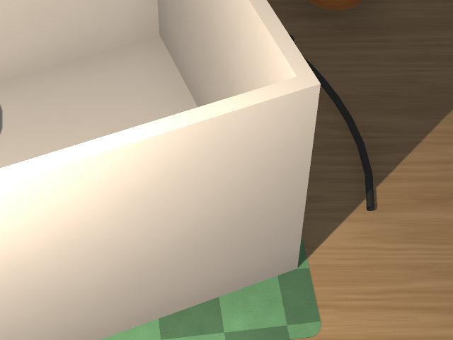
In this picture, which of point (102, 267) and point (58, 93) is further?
point (58, 93)

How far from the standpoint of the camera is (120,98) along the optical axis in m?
0.90

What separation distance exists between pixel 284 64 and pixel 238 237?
147 millimetres

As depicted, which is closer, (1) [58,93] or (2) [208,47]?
(2) [208,47]

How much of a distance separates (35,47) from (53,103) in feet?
0.18

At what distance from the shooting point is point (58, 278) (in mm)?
668

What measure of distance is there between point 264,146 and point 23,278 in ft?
0.60

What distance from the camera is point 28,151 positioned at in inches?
33.92

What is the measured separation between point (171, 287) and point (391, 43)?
36.2 cm

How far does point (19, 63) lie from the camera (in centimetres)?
90.6

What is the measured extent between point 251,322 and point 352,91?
0.26 meters

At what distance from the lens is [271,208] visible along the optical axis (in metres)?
0.71

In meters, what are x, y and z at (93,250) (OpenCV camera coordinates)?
(-0.089, 0.054, 0.659)

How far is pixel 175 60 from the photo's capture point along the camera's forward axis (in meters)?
0.92

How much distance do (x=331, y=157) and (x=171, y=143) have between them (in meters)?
0.29

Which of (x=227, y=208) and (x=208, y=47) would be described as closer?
(x=227, y=208)

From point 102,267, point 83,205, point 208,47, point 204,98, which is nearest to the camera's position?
point 83,205

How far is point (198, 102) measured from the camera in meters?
0.89

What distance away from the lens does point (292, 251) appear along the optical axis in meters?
0.77

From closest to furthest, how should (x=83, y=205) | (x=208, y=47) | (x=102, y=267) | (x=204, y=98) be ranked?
(x=83, y=205) → (x=102, y=267) → (x=208, y=47) → (x=204, y=98)

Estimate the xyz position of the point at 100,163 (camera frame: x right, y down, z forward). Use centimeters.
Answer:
(-7.6, -0.4, 59.2)

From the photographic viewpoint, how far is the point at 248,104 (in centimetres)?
60.9

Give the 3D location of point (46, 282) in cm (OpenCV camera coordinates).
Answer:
(-12.2, 7.7, 66.6)
